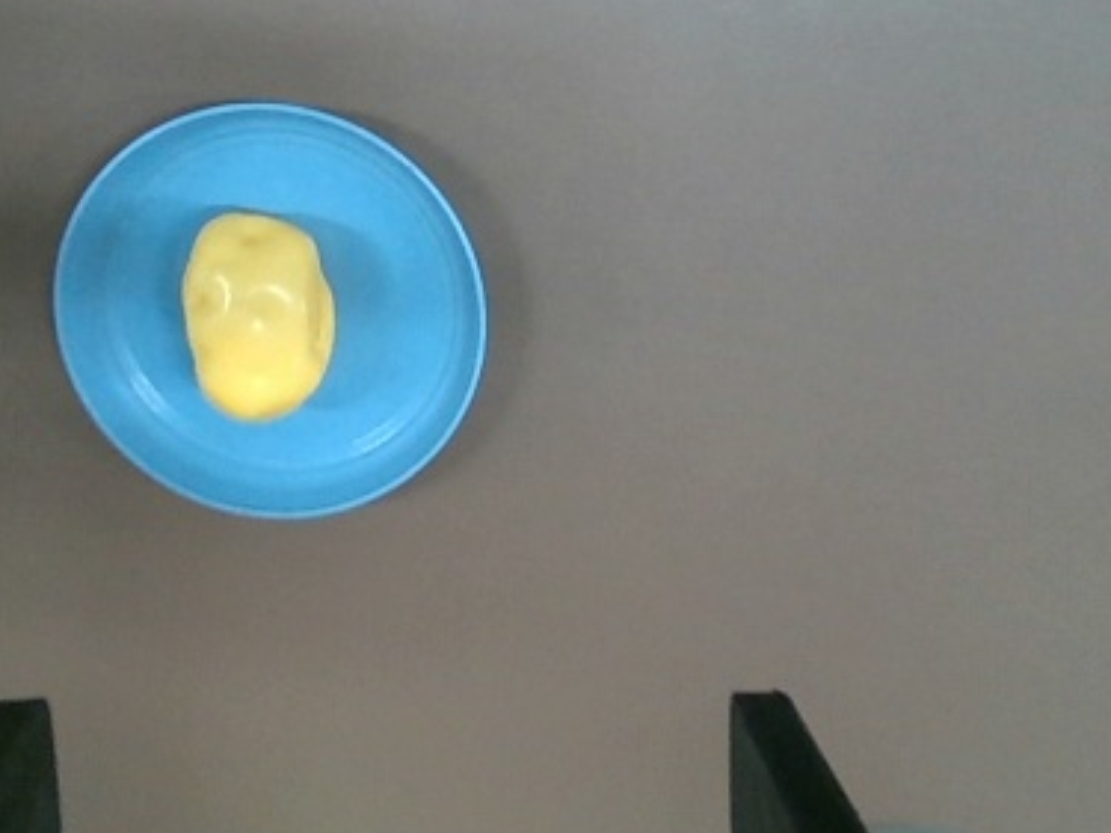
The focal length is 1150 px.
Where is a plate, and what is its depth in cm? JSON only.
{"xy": [386, 410], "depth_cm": 54.8}
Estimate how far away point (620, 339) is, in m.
0.541
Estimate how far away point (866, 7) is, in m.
0.492
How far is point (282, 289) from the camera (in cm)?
49.2
